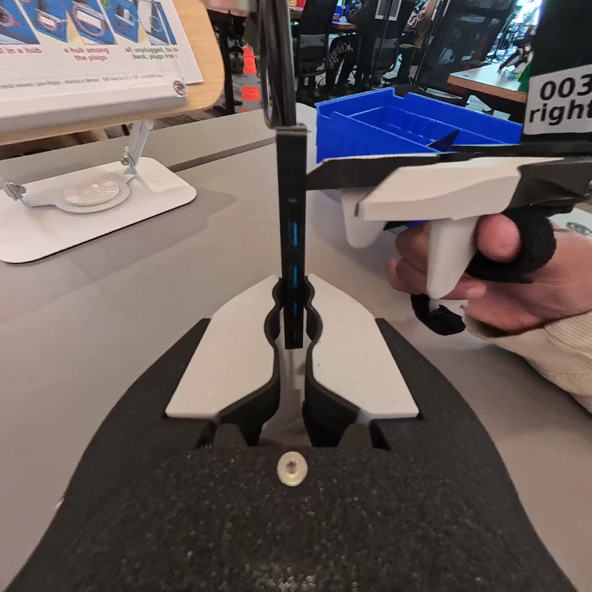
I'd like the distance from the camera to the spot at (30,328). Say it as you would aloud. twenty-two centimetres
How far does the spot at (487,4) lie from the point of view of this shot? Say it as you would aloud. one hundred seventy-one centimetres
What is the depth value of the spot at (579,425)? Say it as you would aloud. twenty centimetres
Is it the spot at (246,161) or the spot at (102,384) that's farther from the camera? the spot at (246,161)
Roughly how far is the spot at (487,4) from the spot at (326,171) in the actual scene? Say it as you would aloud. two hundred eighty-two centimetres
Distance, the spot at (30,328) to the spot at (68,428)? Say it as you would aloud. eleven centimetres
Is the spot at (326,171) less than 6 centimetres from the camera? Return a boolean. false
